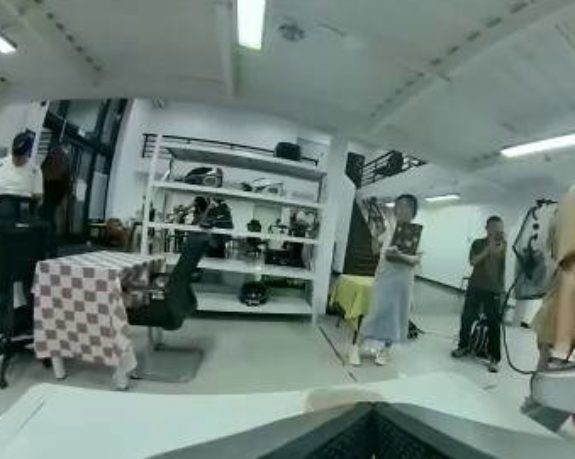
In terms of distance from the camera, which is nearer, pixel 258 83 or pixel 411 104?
pixel 411 104

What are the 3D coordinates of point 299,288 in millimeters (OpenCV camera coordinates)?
(148, 840, 3650)

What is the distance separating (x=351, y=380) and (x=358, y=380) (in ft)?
0.184

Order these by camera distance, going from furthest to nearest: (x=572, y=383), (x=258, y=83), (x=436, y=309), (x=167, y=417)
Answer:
(x=436, y=309), (x=258, y=83), (x=167, y=417), (x=572, y=383)

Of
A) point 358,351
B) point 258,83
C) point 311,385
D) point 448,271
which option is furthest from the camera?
point 448,271

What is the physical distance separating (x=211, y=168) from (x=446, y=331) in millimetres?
3614

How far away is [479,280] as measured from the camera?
2166 millimetres

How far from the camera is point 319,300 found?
10.913 ft

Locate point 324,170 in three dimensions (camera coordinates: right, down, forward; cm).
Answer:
(42.2, -71.7, 310.1)

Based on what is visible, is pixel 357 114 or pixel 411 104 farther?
pixel 357 114

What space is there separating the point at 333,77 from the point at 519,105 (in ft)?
7.155

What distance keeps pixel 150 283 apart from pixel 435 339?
3.019 metres

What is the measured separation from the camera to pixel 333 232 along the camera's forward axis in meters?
3.459

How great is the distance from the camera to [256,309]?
9.603ft

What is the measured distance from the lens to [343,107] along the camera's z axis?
3.571 metres

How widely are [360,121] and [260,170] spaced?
160.8cm

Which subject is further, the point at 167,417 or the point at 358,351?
the point at 358,351

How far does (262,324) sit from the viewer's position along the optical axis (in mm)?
2868

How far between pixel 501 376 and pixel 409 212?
1.823 metres

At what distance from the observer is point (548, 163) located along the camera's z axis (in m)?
2.687

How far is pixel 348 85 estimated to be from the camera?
3.000 m

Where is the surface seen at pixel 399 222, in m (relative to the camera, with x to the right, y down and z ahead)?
(0.872, -0.077, 1.914)

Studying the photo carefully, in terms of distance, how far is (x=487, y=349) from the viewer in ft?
6.281
